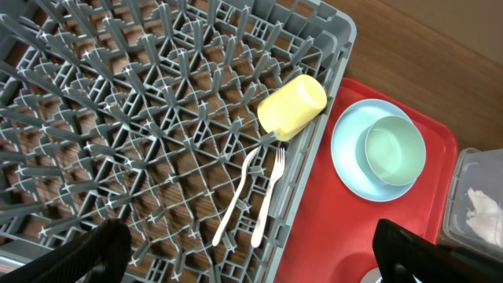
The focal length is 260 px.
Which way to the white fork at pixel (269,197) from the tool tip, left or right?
right
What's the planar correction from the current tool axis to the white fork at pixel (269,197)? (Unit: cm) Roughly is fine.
3 to the right / 18 down
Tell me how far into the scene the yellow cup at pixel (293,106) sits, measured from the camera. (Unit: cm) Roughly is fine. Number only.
35
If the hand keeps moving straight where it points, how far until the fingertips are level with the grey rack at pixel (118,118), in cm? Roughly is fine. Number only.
27
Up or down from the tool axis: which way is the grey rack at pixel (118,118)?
down
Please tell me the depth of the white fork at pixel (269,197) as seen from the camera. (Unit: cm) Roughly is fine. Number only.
40
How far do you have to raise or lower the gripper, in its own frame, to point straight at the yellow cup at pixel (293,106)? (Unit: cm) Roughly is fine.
4 down
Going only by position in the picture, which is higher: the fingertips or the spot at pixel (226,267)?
the fingertips
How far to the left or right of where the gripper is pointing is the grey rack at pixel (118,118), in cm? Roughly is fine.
19 to the left
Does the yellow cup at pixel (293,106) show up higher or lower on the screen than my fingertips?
higher
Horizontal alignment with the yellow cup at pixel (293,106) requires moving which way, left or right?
right
